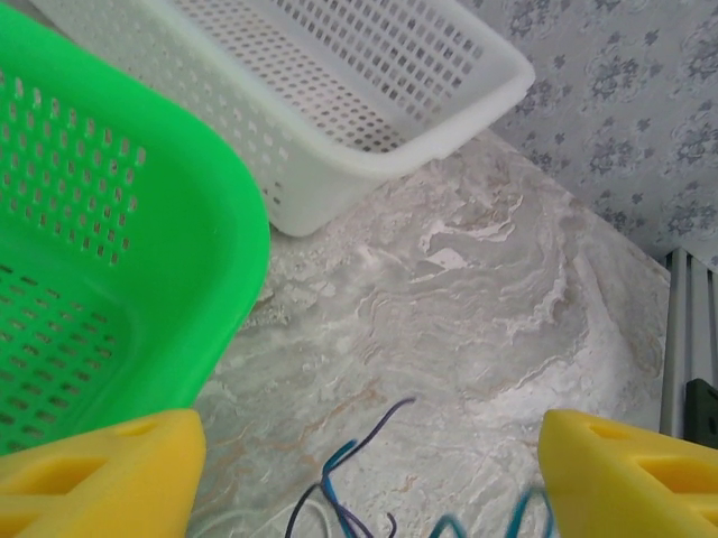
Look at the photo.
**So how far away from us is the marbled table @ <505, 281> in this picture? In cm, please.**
34.8

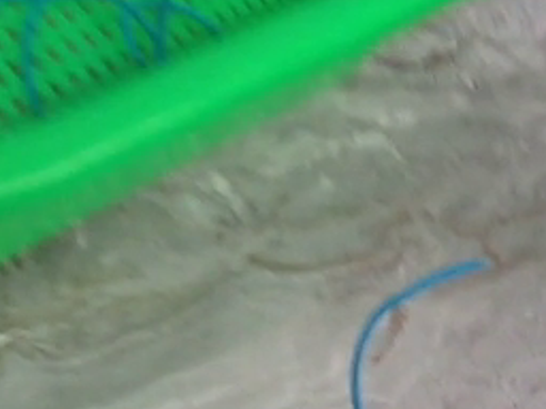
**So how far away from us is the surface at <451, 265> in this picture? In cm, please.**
27.8

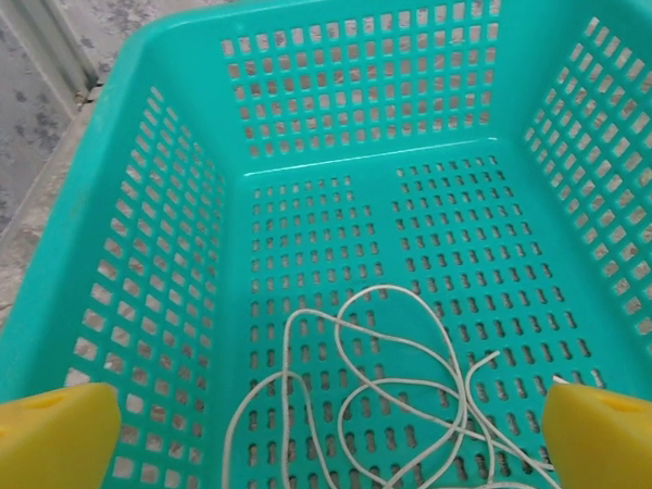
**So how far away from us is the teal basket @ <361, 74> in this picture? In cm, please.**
26.6

